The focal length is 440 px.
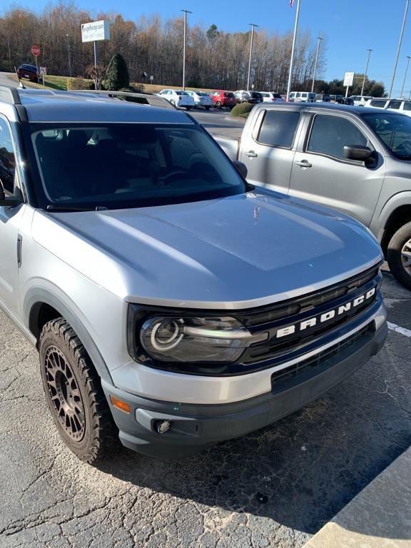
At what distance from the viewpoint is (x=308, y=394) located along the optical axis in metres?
2.18

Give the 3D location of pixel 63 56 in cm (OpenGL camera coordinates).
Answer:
(-2448, 3749, -7631)

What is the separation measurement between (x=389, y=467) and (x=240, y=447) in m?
0.84

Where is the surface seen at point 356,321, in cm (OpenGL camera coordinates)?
(84, -27, -248)

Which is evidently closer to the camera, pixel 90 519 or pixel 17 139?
pixel 90 519

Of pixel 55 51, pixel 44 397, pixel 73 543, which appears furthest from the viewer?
pixel 55 51

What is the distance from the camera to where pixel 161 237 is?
229 cm

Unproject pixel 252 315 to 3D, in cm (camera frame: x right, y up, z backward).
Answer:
(20, -18, -191)

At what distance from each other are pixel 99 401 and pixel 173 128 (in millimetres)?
2378

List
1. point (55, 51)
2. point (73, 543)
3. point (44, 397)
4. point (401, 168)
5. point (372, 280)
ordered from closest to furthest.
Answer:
point (73, 543) → point (372, 280) → point (44, 397) → point (401, 168) → point (55, 51)

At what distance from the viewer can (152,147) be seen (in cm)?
340

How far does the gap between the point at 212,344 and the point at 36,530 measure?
1.24 m

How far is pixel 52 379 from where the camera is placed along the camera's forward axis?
2578mm

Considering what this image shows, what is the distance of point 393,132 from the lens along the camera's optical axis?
18.1 ft

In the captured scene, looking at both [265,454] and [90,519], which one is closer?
[90,519]

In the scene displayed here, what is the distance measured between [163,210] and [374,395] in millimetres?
2013

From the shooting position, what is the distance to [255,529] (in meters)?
2.15

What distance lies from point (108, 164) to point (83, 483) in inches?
78.1

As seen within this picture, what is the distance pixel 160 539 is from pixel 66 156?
229 centimetres

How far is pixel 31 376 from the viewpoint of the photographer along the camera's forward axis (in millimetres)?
3293

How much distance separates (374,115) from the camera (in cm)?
558

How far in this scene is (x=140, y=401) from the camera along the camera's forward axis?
1.89 meters

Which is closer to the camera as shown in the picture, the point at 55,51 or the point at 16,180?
the point at 16,180
